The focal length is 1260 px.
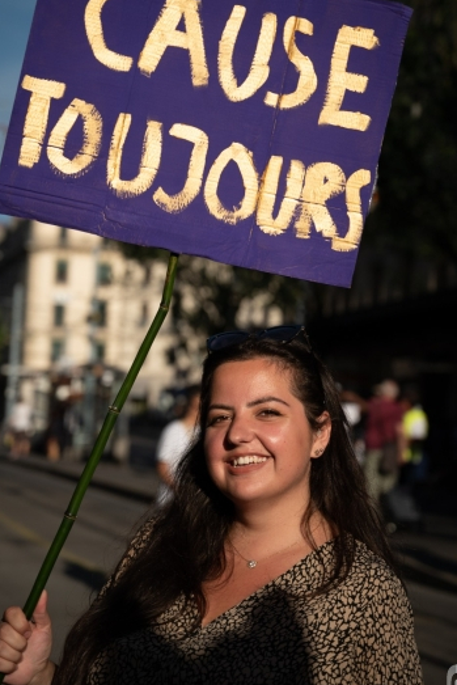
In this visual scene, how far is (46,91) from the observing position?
10.5ft

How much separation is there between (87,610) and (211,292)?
39.5 meters

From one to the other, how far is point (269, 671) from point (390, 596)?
0.90 ft

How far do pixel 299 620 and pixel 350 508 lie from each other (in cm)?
43

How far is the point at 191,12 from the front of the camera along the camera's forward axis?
3.25 meters

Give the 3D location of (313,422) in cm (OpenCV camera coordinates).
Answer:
(19, 18, 284)

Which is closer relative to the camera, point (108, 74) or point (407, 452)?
point (108, 74)

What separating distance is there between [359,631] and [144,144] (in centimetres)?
138

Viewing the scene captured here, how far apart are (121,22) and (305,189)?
0.64 m

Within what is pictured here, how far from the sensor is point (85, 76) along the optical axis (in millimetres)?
3203

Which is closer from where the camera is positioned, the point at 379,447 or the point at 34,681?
the point at 34,681

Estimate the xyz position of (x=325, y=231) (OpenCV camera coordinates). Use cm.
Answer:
(25, -28, 324)

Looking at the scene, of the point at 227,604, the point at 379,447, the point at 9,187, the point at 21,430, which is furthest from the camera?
the point at 21,430

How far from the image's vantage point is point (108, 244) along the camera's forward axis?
40.6 meters

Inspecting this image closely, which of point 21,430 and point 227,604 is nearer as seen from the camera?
point 227,604

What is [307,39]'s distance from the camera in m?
3.27

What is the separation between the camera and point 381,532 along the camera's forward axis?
2829mm

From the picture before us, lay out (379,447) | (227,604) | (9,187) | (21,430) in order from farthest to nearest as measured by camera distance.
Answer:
(21,430)
(379,447)
(9,187)
(227,604)

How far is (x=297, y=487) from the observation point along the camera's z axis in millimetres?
2761

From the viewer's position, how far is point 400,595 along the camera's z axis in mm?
2466

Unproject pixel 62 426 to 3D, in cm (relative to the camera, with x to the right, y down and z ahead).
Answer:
(-469, 236, 3561)

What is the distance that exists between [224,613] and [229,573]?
5.9 inches

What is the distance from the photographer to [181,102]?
10.4 ft
